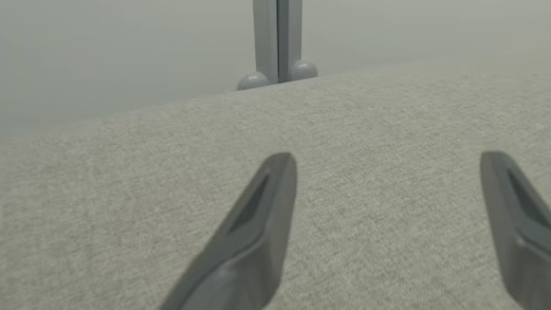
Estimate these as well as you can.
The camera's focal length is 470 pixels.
| the spot at pixel (404, 291) range from camera | 148 millimeters. |
| lens-to-spot at pixel (202, 31) distance | 559 millimeters. |
| the spot at pixel (156, 254) distance from viewpoint | 173 millimeters. |
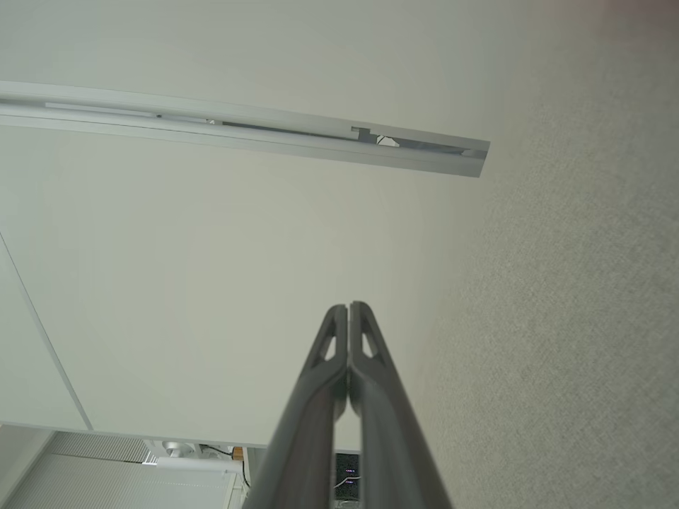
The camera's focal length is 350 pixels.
| the spot at pixel (99, 200) range from camera | 712 millimeters. |
| lens-to-spot at pixel (298, 221) distance | 743 millimeters. |
| the spot at pixel (513, 402) distance from viewpoint | 236 millimeters. |
